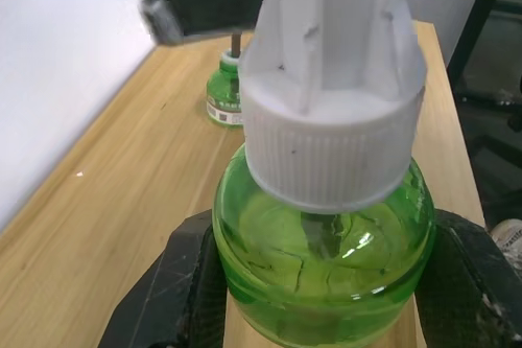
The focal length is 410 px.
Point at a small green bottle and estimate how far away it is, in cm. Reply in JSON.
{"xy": [319, 258], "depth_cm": 6.9}
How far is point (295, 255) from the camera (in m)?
0.069
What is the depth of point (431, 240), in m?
0.077
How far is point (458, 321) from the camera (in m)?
0.068
